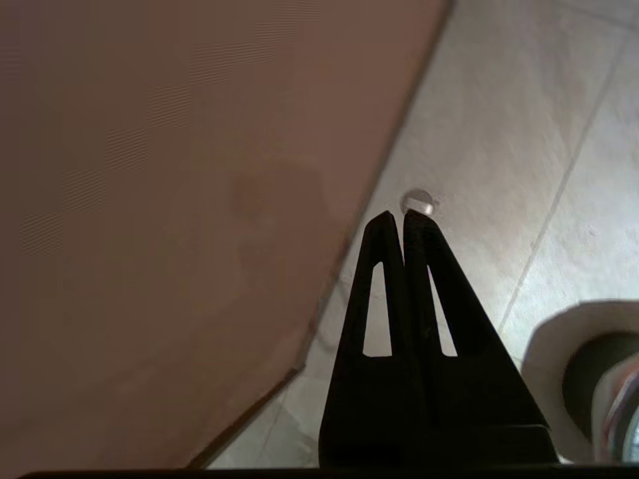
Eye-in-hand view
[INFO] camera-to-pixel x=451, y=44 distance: 76.2 cm
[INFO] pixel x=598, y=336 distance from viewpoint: 67.6 cm
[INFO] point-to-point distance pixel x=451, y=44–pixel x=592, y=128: 28.6 cm
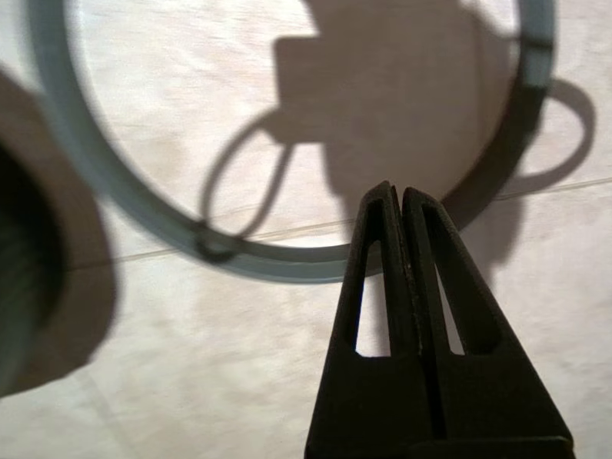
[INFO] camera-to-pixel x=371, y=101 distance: 26.5 cm
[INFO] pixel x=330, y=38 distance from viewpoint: 24.9 cm
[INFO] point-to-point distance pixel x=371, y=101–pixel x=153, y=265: 17.7 cm
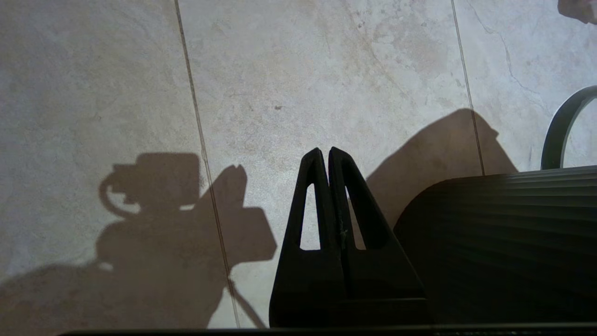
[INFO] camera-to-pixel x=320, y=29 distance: 30.3 cm
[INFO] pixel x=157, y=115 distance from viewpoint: 26.4 cm
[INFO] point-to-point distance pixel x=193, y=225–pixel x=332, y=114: 16.8 cm
